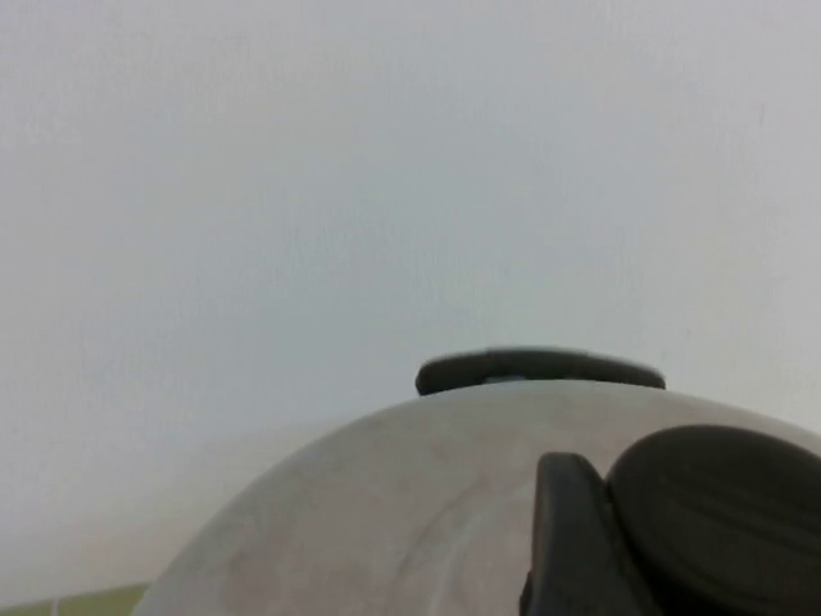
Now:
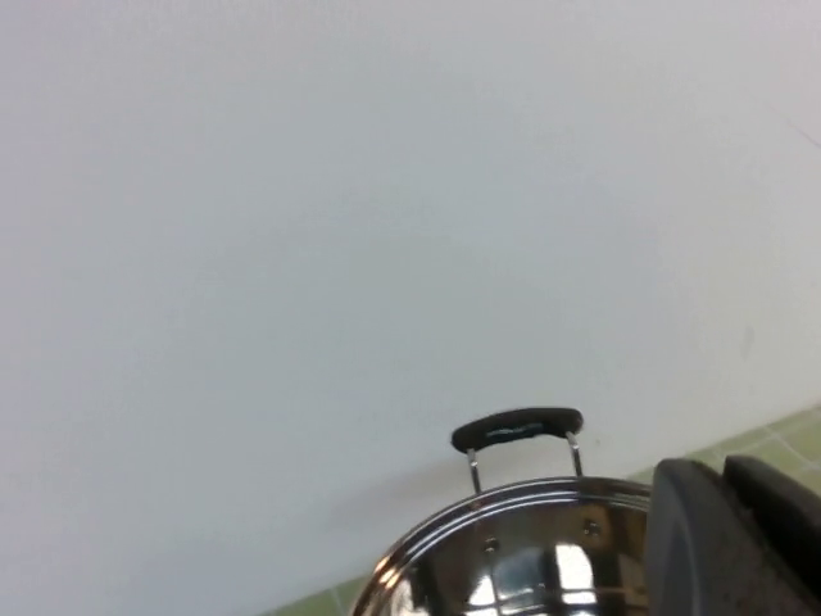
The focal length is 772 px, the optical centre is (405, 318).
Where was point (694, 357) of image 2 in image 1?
[774, 373]
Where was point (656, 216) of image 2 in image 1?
[799, 136]
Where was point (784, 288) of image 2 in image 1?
out of view
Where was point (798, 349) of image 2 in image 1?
out of view
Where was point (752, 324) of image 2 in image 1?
out of view
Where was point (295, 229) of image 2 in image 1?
out of view
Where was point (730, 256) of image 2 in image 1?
out of view
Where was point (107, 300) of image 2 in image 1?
out of view
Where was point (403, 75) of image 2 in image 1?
out of view
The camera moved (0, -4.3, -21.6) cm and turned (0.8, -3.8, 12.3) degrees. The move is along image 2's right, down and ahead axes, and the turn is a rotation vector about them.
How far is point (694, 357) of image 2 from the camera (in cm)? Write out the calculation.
In image 1: (774, 373)
Lens distortion: small
Without the rotation = (774, 373) rotated by (-0.8, 3.8, -12.3) degrees = (843, 298)
Shift in x = 843 - 694 = 149 px
Pixels from centre = 843 - 405 = 438 px
Depth = (focal length · move right - pixels from centre · move ahead) / shift = (772 · 0 - 438 · (-21.6)) / 149 = (0 - (-9460.8)) / 149 = 9460.8 / 149 = 63.5 cm
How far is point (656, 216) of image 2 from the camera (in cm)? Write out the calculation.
In image 1: (799, 136)
Lens distortion: small
Without the rotation = (799, 136) rotated by (-0.8, 3.8, -12.3) degrees = (815, 53)
Shift in y = 53 - 216 = -163 px
Pixels from centre = 53 - 318 = -265 px
Depth = (focal length · move down - pixels from centre · move ahead) / shift = (772 · (-4.3) - (-265) · (-21.6)) / (-163) = (-3319.6 - 5724) / (-163) = -9043.6 / (-163) = 55.5 cm
